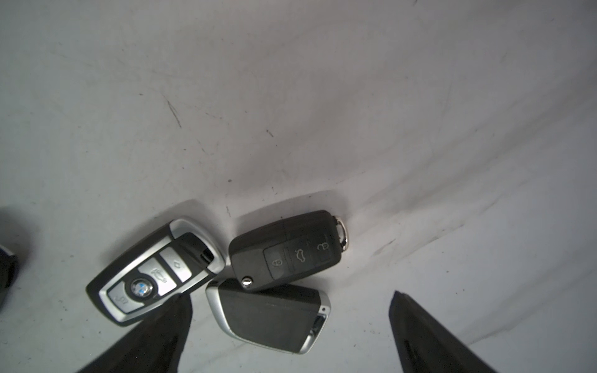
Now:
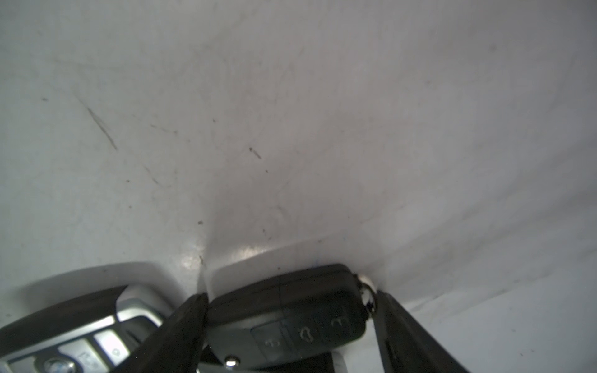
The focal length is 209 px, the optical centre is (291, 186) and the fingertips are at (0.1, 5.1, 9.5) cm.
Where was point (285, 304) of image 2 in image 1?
[287, 231]
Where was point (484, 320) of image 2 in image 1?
[426, 262]
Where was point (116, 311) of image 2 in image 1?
[170, 231]
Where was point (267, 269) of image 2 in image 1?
[273, 217]
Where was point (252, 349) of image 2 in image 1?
[263, 269]
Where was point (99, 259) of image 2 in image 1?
[153, 208]
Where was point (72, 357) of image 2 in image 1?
[149, 274]
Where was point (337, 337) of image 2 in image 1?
[321, 259]
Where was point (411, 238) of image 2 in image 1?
[370, 196]
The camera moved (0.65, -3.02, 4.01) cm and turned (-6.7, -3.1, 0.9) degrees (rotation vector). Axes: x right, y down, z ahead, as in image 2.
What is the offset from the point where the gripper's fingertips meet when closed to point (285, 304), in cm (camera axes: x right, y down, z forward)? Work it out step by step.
Same point in image 1: (287, 231)
Lens distortion: small
With the camera's turn undone = (287, 231) rotated by (6.7, 3.1, -0.9) degrees = (299, 206)
Shift in y = 206 - 304 = -98 px
Pixels from centre = 206 - 186 = 20 px
Depth = (focal length * move down - pixels from centre * move ahead) / shift = (209 * (-3.02) - 20 * 4.01) / (-98) = (-631.18 - 80.2) / (-98) = -711.38 / (-98) = 7.3 cm
Right of the camera ≈ -0.2 cm
Down from the camera ≈ 3.8 cm
From the fingertips = (right, down, depth) - fingertips = (-0.2, 3.8, 7.3) - (0.1, 5.1, 9.5) = (-0.3, -1.3, -2.2) cm
Is that point where the fingertips would close? no
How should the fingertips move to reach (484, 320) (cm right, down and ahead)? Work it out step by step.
Same point in image 1: (426, 262)
Lens distortion: small
With the camera's turn undone = (426, 262) rotated by (6.7, 3.1, -0.9) degrees = (439, 235)
Shift in y = 235 - 320 = -85 px
Pixels from centre = 235 - 186 = 49 px
Depth = (focal length * move down - pixels from centre * move ahead) / shift = (209 * (-3.02) - 49 * 4.01) / (-85) = (-631.18 - 196.49) / (-85) = -827.67 / (-85) = 9.7 cm
Right of the camera ≈ 9.0 cm
Down from the camera ≈ 5.8 cm
From the fingertips = (right, down, depth) - fingertips = (9.0, 5.8, 9.7) - (0.1, 5.1, 9.5) = (8.9, 0.7, 0.2) cm
Is that point where the fingertips would close? no
